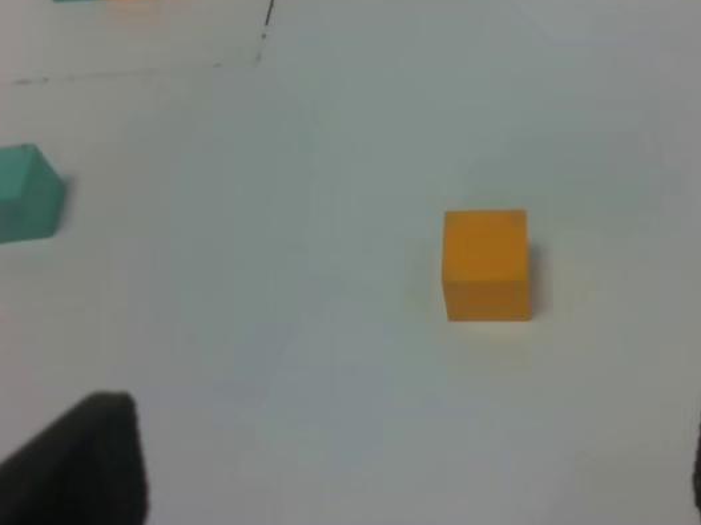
Question: The loose orange cube at [488, 266] — how wide is it in reality?
(A) 8.7 cm
(B) 4.1 cm
Answer: B

Question: Could you estimate how far the loose orange cube at [488, 266] is from the camera?
(A) 18.7 cm
(B) 38.0 cm
(C) 9.2 cm
Answer: B

Question: Estimate the camera's range to the loose teal cube at [9, 194].
(A) 44.6 cm
(B) 31.8 cm
Answer: A

Question: Please compute the straight-line distance between the loose orange cube at [488, 266] and the loose teal cube at [9, 194].
(A) 26.4 cm
(B) 40.6 cm
Answer: A

